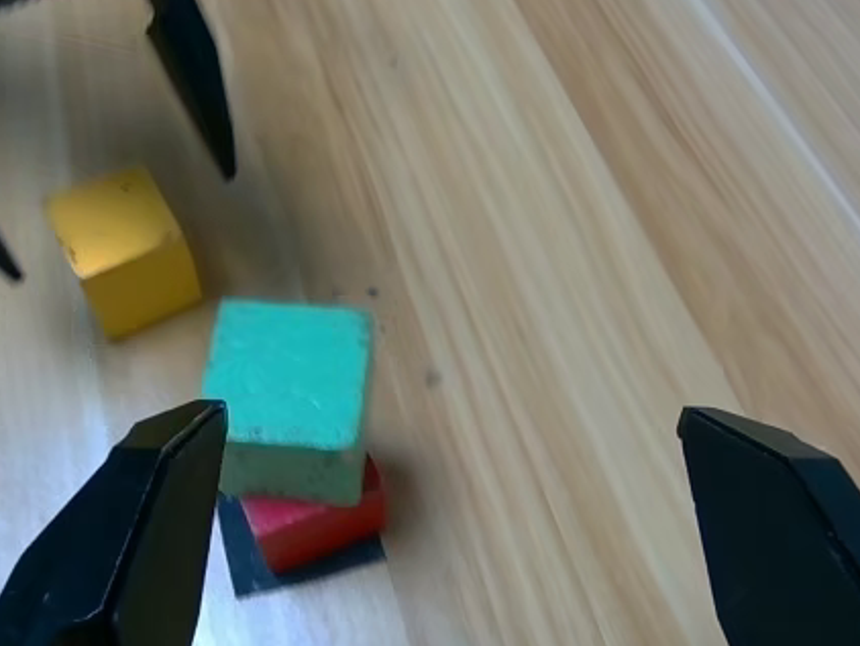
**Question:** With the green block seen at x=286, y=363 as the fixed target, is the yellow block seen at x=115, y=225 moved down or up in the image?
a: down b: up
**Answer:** a

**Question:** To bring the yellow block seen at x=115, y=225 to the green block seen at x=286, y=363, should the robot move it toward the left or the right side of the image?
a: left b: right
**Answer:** b

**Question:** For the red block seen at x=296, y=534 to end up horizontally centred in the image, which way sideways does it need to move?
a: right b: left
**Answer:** a

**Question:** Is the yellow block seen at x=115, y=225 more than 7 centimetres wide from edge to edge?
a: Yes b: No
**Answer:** b

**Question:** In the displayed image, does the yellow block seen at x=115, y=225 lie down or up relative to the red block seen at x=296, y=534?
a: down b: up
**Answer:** b

